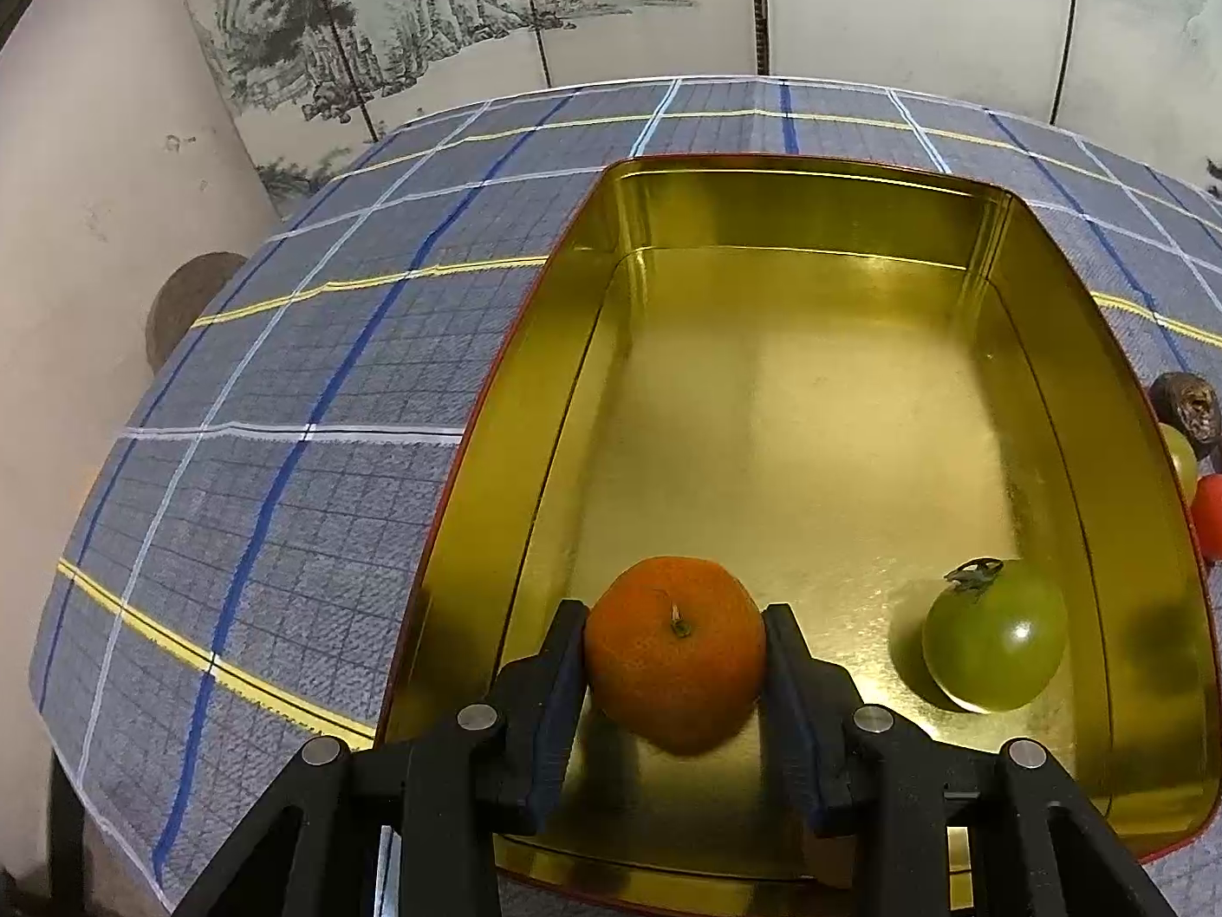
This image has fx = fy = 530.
Can you estimate how wide the orange @ [677, 635] actually is, in m?
0.036 metres or so.
